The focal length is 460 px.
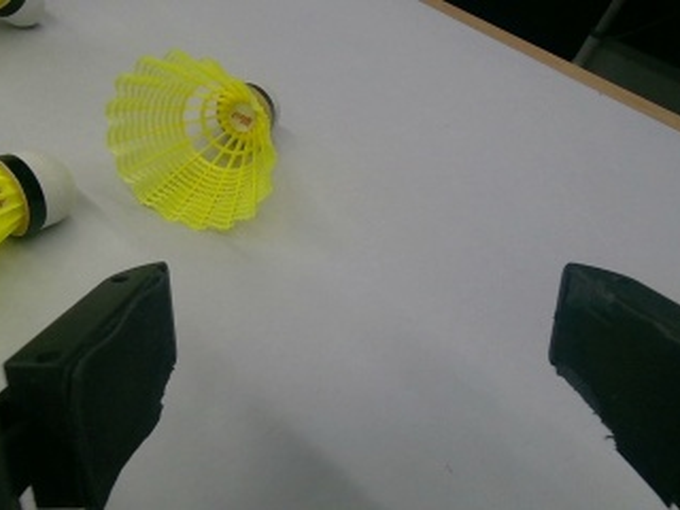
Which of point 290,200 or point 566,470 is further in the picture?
point 290,200

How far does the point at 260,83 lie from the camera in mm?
259

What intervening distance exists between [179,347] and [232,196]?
68 millimetres

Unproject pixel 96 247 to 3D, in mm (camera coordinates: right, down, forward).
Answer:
(-86, -3, 160)

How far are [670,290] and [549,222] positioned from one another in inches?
2.46

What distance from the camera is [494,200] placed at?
238 mm

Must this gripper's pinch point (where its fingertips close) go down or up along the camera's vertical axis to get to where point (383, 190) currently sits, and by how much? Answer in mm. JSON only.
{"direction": "up", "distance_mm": 37}

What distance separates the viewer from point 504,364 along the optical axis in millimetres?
170

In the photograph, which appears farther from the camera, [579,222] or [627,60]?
[627,60]

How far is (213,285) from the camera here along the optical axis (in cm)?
16.1

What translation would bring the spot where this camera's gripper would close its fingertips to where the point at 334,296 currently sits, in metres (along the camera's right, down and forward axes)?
(-0.007, 0.009, 0.059)

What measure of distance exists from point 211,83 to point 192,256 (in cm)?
7.0

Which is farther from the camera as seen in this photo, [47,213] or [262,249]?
[262,249]

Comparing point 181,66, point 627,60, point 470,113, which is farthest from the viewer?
point 627,60

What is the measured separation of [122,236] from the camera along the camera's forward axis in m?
0.17

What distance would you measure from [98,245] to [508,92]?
11.40 inches

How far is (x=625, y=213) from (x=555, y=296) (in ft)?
0.32

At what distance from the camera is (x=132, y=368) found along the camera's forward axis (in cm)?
7.4

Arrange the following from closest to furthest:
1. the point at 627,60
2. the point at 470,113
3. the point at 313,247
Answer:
the point at 313,247
the point at 470,113
the point at 627,60

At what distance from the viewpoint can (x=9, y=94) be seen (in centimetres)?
20.3

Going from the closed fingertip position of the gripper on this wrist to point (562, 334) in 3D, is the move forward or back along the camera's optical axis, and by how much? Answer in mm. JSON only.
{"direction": "back", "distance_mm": 20}

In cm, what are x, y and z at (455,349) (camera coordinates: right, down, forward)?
(4.2, 3.4, 16.9)

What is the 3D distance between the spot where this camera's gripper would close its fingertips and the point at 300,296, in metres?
0.06

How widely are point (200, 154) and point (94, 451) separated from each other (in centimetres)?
15.3

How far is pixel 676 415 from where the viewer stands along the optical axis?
6.8cm

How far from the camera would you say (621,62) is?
147.4cm

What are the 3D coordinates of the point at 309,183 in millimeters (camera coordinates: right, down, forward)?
(-14, -33, 211)
